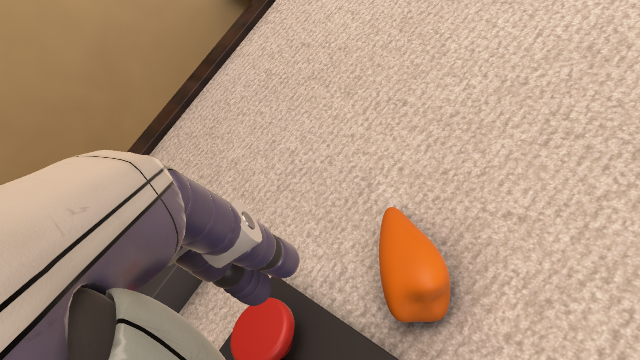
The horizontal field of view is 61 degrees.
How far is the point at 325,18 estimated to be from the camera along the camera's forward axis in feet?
2.187

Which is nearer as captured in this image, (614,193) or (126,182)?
(126,182)

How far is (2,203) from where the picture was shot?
0.269ft

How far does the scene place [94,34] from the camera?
6.201ft

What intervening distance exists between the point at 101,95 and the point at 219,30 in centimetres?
53.7

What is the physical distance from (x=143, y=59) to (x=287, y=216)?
5.647 feet

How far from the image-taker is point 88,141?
197.0cm

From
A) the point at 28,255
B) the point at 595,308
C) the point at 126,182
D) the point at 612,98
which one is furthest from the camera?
the point at 612,98

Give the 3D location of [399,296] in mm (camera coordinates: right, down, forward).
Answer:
(50, 73, 337)

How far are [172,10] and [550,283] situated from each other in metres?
1.981

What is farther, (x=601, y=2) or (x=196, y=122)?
(x=196, y=122)

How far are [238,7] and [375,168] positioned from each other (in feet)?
6.276

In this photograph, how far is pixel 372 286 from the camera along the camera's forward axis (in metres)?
0.397

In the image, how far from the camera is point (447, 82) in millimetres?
478

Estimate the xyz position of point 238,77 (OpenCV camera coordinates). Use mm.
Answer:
(-107, -134, 704)

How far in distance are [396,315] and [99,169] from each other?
0.884 feet

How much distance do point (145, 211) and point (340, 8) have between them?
0.598 metres

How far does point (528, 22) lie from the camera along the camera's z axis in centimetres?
46.5

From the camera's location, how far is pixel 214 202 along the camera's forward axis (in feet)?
0.493

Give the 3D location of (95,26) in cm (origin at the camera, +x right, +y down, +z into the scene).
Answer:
(-78.6, -53.8, 188.6)

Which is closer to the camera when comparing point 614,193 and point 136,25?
point 614,193

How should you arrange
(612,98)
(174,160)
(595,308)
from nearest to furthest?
(595,308) < (612,98) < (174,160)

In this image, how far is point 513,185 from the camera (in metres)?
0.380
